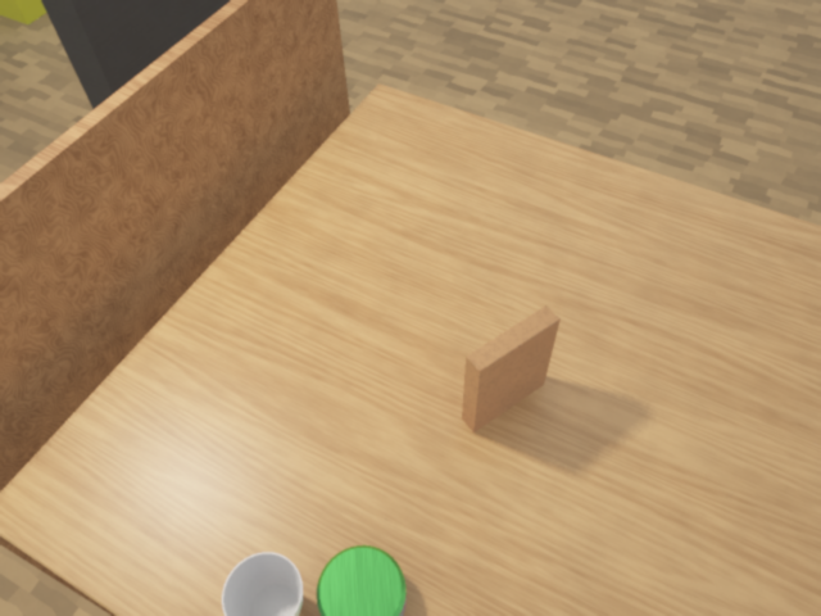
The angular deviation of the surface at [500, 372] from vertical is 0 degrees.
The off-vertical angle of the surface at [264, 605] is 90 degrees.
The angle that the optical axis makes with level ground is 54 degrees.
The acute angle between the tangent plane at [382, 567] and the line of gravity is 90 degrees.
